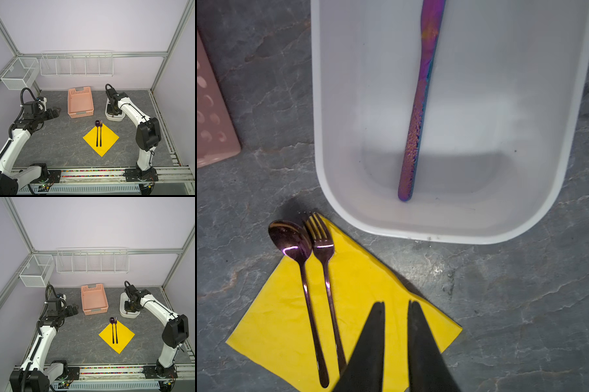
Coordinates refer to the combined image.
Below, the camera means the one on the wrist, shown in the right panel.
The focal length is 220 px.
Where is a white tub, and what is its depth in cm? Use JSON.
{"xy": [417, 234], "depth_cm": 15.7}
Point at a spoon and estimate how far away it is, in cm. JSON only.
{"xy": [290, 237], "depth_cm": 21.7}
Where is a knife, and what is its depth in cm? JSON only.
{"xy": [419, 112], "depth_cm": 19.5}
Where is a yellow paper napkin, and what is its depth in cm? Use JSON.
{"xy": [367, 289], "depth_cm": 24.0}
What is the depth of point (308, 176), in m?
0.223
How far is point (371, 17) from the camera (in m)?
0.187
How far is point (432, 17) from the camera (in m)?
0.181
